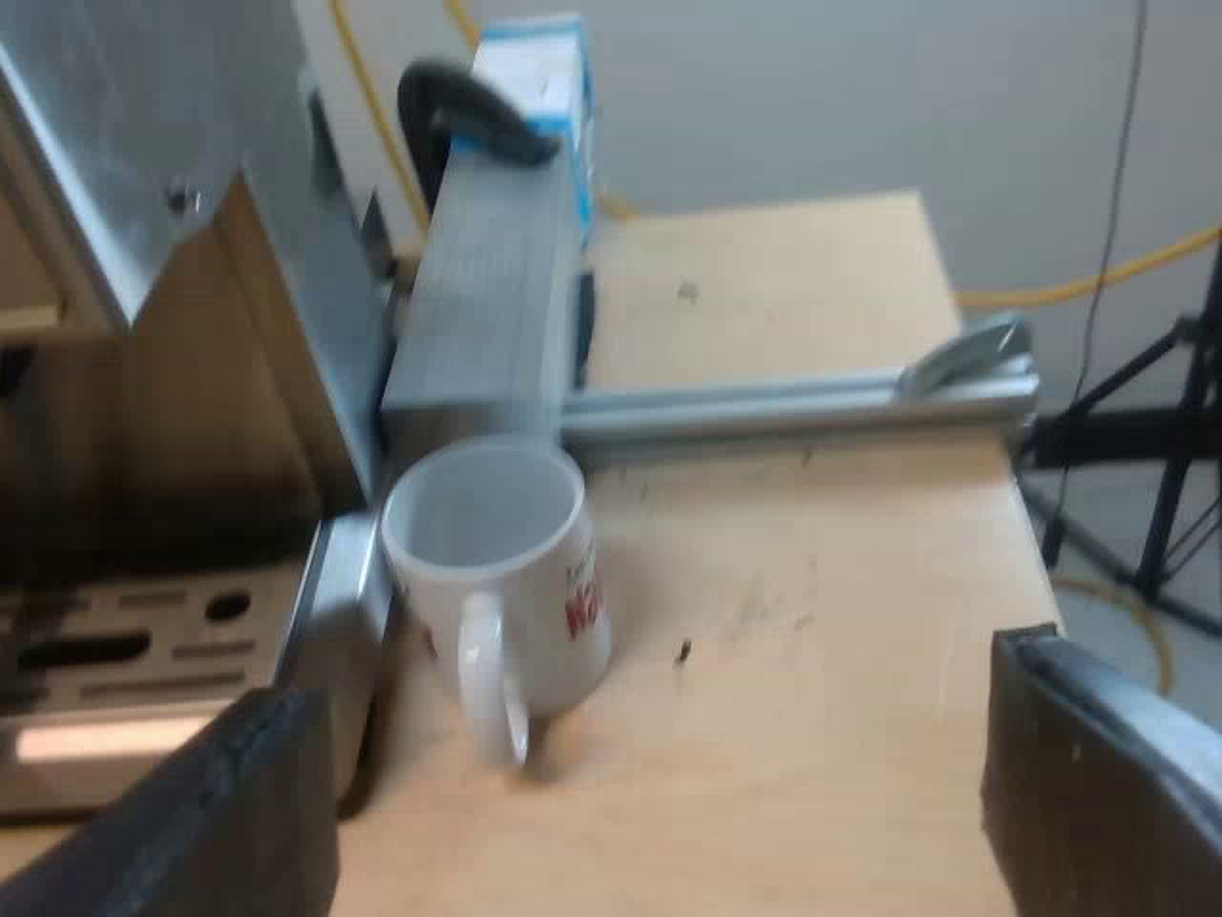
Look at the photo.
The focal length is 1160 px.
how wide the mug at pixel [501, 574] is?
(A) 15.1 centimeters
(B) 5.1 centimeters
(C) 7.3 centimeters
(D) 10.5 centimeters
(C) 7.3 centimeters
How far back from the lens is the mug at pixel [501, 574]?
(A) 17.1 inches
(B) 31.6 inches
(A) 17.1 inches
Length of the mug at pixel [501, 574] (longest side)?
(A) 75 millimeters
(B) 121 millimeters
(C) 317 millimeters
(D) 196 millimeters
(B) 121 millimeters
